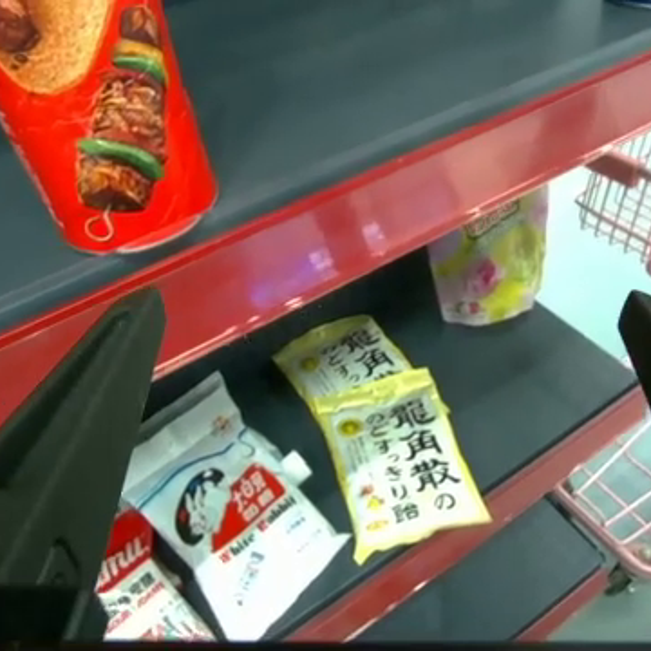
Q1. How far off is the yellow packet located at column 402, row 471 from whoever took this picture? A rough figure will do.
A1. 60 cm from the camera.

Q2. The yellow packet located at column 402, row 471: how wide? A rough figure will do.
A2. Probably around 12 cm.

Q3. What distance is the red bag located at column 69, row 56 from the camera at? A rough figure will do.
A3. 18 cm.

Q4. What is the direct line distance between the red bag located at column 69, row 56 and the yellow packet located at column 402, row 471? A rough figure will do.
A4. 49 cm

